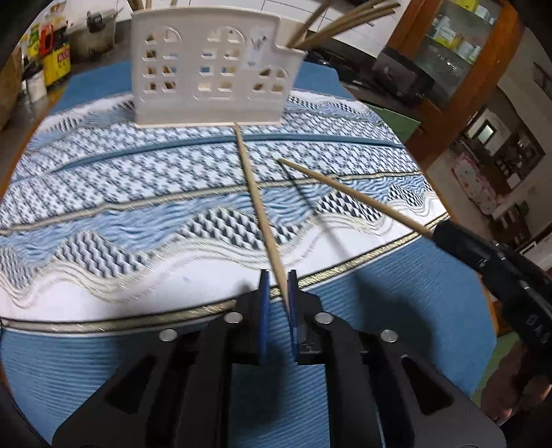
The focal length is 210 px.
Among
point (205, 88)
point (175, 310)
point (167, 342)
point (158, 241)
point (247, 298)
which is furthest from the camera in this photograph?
point (205, 88)

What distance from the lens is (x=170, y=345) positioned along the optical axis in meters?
0.061

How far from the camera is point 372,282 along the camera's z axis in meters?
0.182

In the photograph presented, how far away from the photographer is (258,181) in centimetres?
20.3

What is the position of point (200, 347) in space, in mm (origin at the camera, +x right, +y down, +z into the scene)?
(-28, 45, 63)

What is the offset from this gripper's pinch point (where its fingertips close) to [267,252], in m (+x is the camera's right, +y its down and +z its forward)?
(-0.009, -0.011, 0.038)

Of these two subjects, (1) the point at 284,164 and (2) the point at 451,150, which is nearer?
(1) the point at 284,164

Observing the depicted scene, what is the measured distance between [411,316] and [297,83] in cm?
45.8

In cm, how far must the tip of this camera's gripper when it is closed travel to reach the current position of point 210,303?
5.2

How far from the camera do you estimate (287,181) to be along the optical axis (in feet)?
0.705

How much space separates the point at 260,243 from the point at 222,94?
16.6cm

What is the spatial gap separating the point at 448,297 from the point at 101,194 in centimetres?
41.6

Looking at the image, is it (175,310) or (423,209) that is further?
(423,209)

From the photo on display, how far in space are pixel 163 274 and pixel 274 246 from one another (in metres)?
0.090

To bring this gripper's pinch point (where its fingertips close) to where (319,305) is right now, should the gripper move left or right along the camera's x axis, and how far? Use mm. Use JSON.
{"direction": "right", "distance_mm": 19}

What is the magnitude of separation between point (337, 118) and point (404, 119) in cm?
79.2

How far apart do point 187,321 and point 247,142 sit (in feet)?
0.630

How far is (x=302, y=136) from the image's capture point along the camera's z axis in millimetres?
261

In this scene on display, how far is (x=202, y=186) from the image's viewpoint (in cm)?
18.2

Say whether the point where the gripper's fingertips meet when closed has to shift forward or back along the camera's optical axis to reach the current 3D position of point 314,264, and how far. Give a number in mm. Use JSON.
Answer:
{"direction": "forward", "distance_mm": 45}

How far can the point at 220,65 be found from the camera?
164 millimetres

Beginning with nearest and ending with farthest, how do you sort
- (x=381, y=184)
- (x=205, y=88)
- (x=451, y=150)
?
(x=205, y=88) < (x=381, y=184) < (x=451, y=150)

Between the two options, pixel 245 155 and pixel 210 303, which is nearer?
pixel 210 303

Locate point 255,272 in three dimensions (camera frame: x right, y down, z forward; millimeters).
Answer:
(-18, 37, 157)

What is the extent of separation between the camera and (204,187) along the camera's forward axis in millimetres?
182

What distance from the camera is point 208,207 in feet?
0.569

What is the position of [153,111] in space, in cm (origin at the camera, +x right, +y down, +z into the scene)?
(-14.0, -12.5, 18.4)
